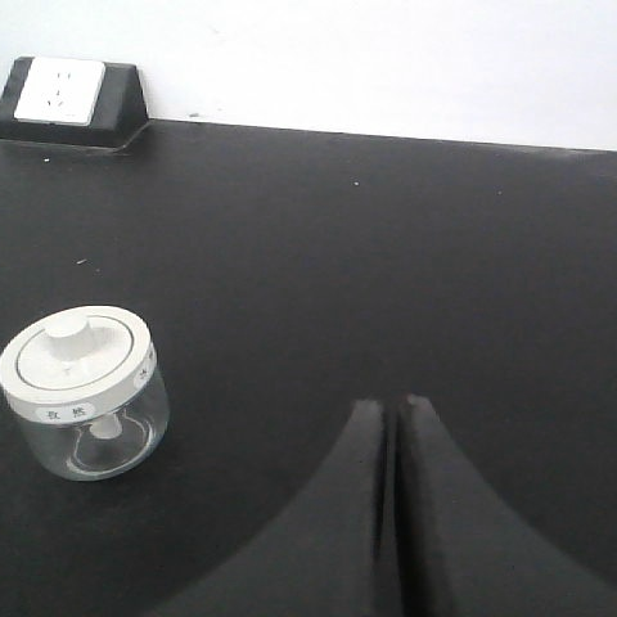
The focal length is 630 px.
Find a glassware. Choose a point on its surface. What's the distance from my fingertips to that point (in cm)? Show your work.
Where the fingertips would meet: pixel (388, 445), depth ≈ 12.0 cm
Glassware: pixel (82, 392), depth ≈ 33.6 cm
Forward = object depth - fingertip depth = 33.6 - 12.0 = 21.6 cm
Right of the fingertips ≈ -16.1 cm
Down from the fingertips ≈ 2.5 cm
Straight-line distance = √(forward² + right² + down²) = √(21.6² + (-16.1)² + 2.5²) = 27.1 cm
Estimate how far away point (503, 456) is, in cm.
41.2
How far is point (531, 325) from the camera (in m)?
0.52
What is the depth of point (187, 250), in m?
0.58
